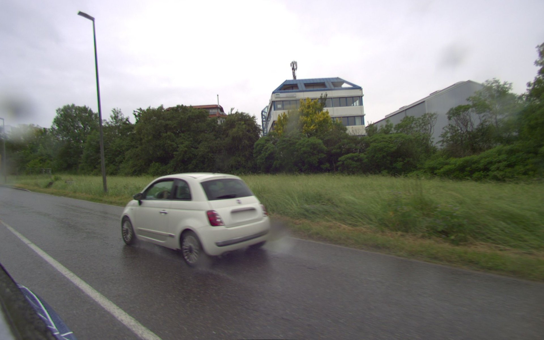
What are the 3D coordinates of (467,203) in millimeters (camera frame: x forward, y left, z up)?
(5727, -4044, -684)

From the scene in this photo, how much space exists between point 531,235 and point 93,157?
5890 cm

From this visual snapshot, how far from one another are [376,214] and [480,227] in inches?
75.7

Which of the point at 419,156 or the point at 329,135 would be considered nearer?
the point at 419,156

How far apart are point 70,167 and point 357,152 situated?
5839 centimetres

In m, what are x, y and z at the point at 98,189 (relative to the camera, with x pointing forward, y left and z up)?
(16.56, 9.94, -1.16)

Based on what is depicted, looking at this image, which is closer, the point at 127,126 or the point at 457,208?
the point at 457,208

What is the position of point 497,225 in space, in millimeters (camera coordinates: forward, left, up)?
(4979, -4042, -971)

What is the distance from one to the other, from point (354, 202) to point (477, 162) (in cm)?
2119

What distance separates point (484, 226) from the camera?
5.11 metres

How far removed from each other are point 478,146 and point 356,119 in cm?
2084

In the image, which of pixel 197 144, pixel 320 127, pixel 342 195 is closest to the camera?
pixel 342 195

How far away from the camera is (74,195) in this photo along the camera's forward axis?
19621mm

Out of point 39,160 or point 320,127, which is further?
point 39,160

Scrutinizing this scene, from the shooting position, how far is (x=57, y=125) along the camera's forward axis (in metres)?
56.8

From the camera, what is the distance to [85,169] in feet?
163

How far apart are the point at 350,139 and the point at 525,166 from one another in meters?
15.2

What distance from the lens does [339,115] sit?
47.0m

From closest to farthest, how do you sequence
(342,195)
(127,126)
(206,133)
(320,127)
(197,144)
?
(342,195), (320,127), (197,144), (206,133), (127,126)

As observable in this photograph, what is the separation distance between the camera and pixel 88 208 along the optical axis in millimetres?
12842

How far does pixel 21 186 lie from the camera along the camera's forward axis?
3152cm

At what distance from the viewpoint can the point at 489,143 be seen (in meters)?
28.7

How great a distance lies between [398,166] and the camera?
27.2 m
